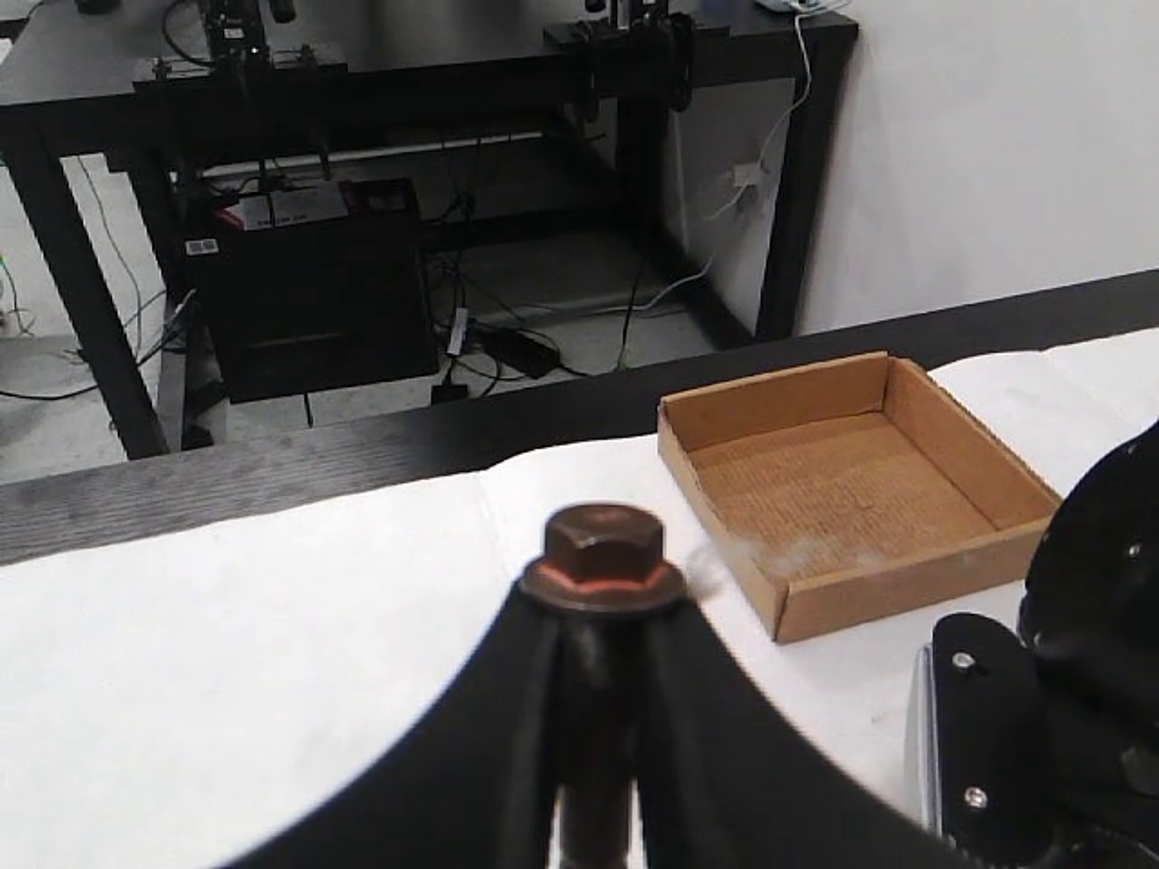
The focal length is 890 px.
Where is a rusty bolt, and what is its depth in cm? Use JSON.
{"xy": [600, 551], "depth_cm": 10.9}
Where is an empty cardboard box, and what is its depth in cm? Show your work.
Position in the image: (852, 482)
Endpoints: (703, 527), (1005, 443)
Size in the image = √((1005 − 703)² + (527 − 443)²) = 313 px
Real size ≈ 17.1 cm
Depth = focal length × real size ÷ size in the image = 890 × 17.1 ÷ 313 = 48.6 cm
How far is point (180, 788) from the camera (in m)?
0.371
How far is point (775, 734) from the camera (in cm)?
8.0
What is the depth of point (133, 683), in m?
0.413
